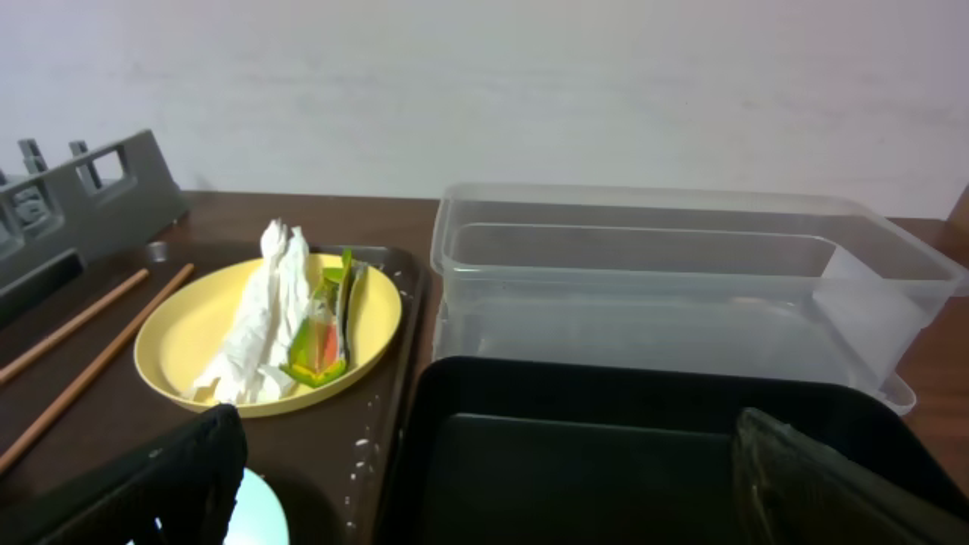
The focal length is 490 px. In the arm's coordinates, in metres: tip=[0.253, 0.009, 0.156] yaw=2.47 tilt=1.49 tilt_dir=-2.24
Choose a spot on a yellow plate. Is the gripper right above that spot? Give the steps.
Yellow plate: at (183, 332)
Going straight down, the gripper lands: below the image
Offset right in the image: about -0.228 m
Offset up in the image: about 0.230 m
Image right, in the arm's axes = (cos(yaw), sin(yaw)) = (cos(2.47), sin(2.47)) = (-0.783, 0.622)
Image up, in the arm's axes = (-sin(yaw), cos(yaw)) = (-0.622, -0.783)
Move = offset right * image right + offset up * image up = -0.228 * (-0.783, 0.622) + 0.230 * (-0.622, -0.783) = (0.035, -0.322) m
Goal = tip + move = (0.253, 0.009) + (0.035, -0.322) = (0.288, -0.313) m
Length of the move = sqrt(0.035^2 + (-0.322)^2) = 0.324 m
Lined up (within 0.02 m)? 0.324 >= 0.02, so no
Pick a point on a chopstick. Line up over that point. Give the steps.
Chopstick: at (109, 353)
Going straight down, the gripper lands: below the image
Offset right in the image: about -0.268 m
Offset up in the image: about 0.206 m
Image right, in the arm's axes = (cos(yaw), sin(yaw)) = (cos(2.47), sin(2.47)) = (-0.783, 0.622)
Image up, in the arm's axes = (-sin(yaw), cos(yaw)) = (-0.622, -0.783)
Move = offset right * image right + offset up * image up = -0.268 * (-0.783, 0.622) + 0.206 * (-0.622, -0.783) = (0.082, -0.328) m
Goal = tip + move = (0.253, 0.009) + (0.082, -0.328) = (0.335, -0.319) m
Length of the move = sqrt(0.082^2 + (-0.328)^2) = 0.338 m
Lined up already (within 0.02 m)? 0.338 >= 0.02, so no
